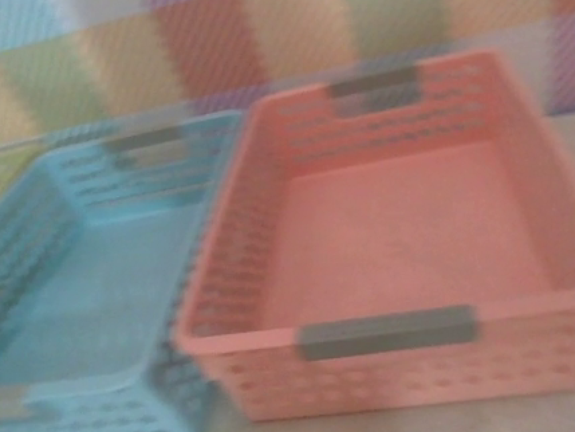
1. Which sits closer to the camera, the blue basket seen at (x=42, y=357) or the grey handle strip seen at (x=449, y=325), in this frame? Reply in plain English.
That would be the grey handle strip.
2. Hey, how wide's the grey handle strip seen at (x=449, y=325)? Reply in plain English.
About 1.5 centimeters across.
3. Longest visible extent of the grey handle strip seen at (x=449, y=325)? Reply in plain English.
Best guess, 7.9 centimeters.
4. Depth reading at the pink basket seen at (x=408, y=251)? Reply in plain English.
That's 38.7 centimeters.
